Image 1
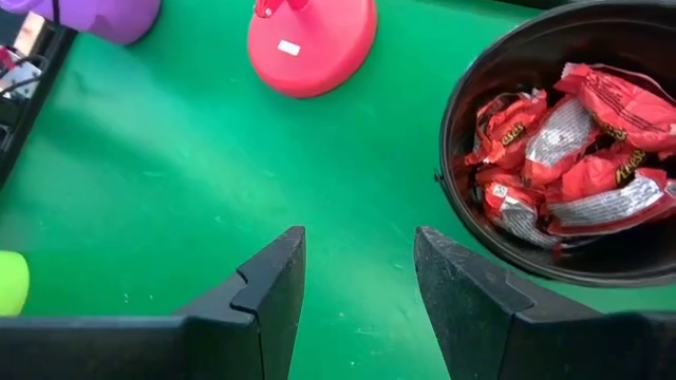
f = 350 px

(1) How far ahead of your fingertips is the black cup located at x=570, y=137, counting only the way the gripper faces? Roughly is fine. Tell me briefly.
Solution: Around 13 centimeters forward.
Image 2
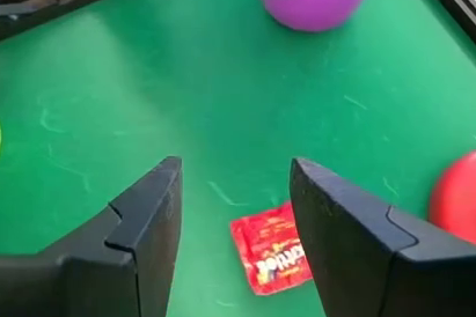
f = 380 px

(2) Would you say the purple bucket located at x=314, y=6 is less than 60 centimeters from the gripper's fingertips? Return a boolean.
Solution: True
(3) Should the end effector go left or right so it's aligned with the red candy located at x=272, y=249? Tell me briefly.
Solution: I'm going with right.
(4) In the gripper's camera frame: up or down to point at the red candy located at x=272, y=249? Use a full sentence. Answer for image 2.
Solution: Head down to aim at the red candy located at x=272, y=249.
